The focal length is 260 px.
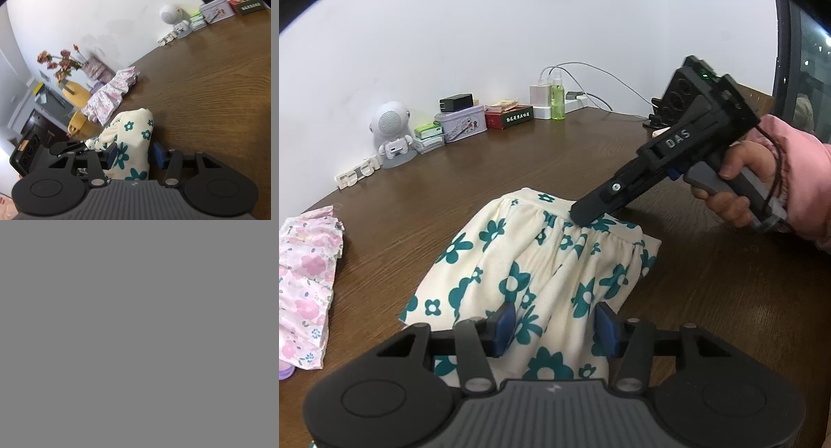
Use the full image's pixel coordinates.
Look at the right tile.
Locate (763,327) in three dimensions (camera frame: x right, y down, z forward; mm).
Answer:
(175, 66, 155)

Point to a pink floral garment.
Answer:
(307, 275)

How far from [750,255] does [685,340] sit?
21.2 cm

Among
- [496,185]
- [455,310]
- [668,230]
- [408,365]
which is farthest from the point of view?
[496,185]

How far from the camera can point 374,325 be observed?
17.2cm

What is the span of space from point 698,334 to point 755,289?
0.168 meters

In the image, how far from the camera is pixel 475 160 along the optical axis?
1.317ft

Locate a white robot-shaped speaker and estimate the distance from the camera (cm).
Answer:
(391, 135), 39.6 cm

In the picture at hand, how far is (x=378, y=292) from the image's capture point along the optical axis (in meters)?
0.199

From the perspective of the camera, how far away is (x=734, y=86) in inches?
5.17

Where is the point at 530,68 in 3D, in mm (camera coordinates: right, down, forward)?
(-69, -498, 584)

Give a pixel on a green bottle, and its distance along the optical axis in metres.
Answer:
[557, 98], 0.548 metres

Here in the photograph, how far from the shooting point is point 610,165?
368mm

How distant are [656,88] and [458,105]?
0.982 metres

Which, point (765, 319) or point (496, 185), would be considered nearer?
point (765, 319)

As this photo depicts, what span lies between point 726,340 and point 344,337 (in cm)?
31.5

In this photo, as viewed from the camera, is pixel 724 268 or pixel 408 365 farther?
pixel 724 268

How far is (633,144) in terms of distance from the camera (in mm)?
439

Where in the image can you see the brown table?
[711,293]

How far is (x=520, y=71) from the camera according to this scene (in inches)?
22.48

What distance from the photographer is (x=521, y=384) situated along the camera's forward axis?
0.199ft
